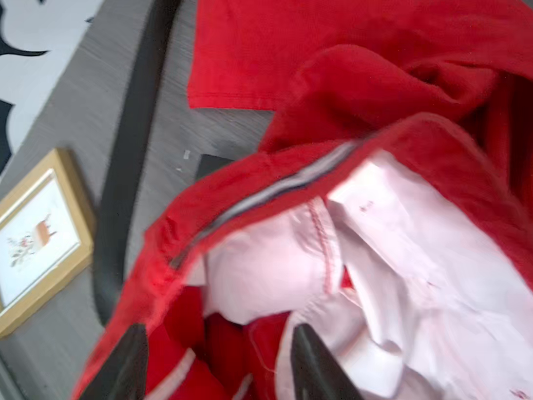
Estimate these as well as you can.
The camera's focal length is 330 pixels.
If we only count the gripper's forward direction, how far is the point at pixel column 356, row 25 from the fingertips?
23.3 centimeters
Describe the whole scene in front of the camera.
Red fabric and white fabric with small red marks lie in a loose heap on a grey surface, with two dark gripper fingers at the bottom edge. To the left are a long black strip and a small picture in a light wooden frame. Part of a white item with black markings shows in the top left corner.
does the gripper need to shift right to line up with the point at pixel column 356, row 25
yes
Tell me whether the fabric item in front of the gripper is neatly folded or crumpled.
It is crumpled, with its fabric bunched up loosely.
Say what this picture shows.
It shows a gripper above a pile of red and white fabric on a grey surface, with a small framed picture off to the left.
